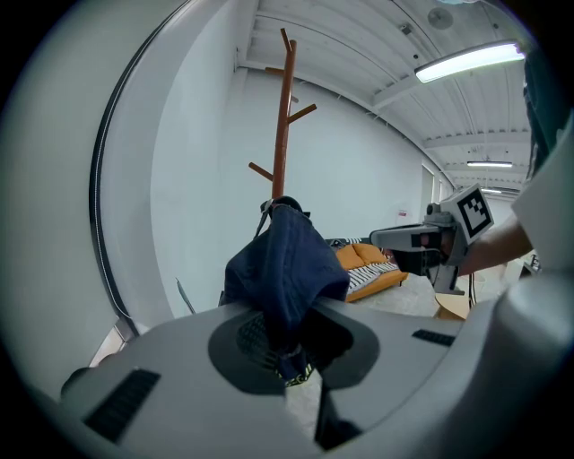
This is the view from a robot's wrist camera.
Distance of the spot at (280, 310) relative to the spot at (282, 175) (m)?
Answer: Roughly 0.327 meters.
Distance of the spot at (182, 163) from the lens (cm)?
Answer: 44.8 centimeters, roughly.
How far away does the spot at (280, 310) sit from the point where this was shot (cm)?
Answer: I'd estimate 8.1 centimeters.
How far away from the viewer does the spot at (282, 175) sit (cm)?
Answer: About 34.2 centimeters from the camera.
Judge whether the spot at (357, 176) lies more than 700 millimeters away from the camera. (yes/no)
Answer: Yes.
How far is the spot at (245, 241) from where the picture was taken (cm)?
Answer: Somewhere near 131.0 centimeters.
